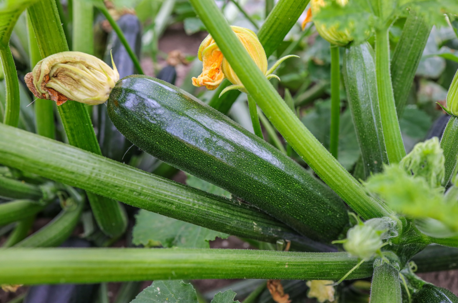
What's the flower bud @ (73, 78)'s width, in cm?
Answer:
3.6
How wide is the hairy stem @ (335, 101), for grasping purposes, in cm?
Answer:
0.8
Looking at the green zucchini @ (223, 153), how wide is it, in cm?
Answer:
5.1
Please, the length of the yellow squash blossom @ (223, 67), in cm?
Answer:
8.3
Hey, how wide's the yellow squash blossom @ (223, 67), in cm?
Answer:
4.9
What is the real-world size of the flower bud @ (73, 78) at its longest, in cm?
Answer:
7.1
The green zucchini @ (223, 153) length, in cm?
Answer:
21.4
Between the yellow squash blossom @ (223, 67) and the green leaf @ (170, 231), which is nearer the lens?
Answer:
yellow squash blossom
